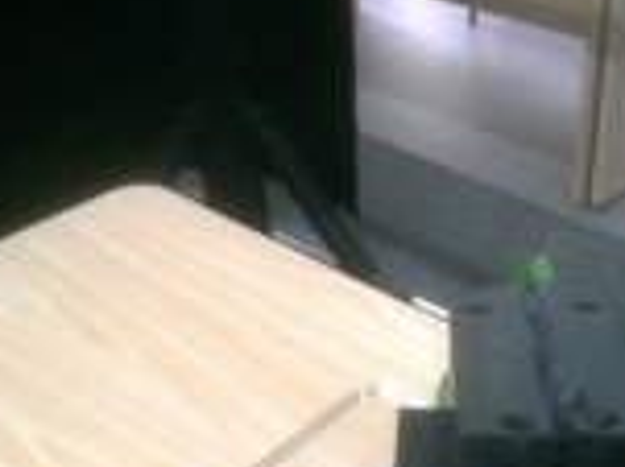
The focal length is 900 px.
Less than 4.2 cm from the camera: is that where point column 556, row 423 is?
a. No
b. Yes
a

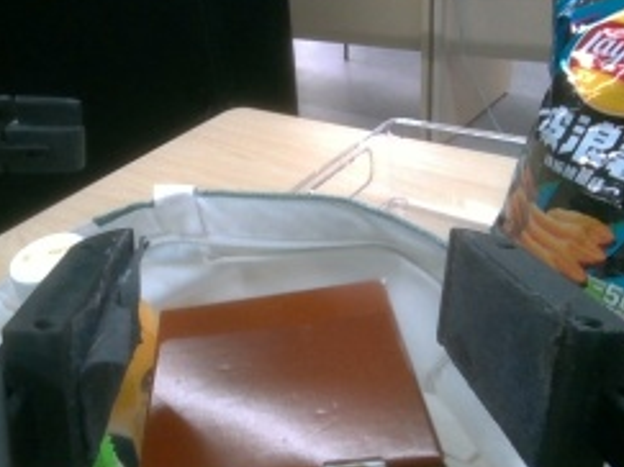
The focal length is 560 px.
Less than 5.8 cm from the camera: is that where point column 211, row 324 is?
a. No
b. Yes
a

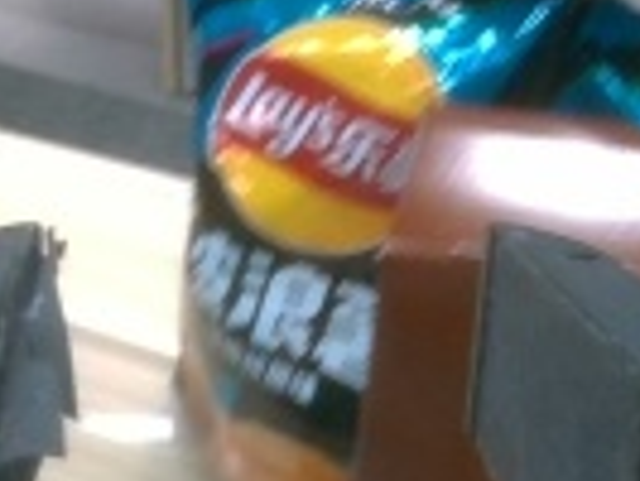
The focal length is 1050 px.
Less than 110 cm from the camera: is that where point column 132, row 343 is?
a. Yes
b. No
a

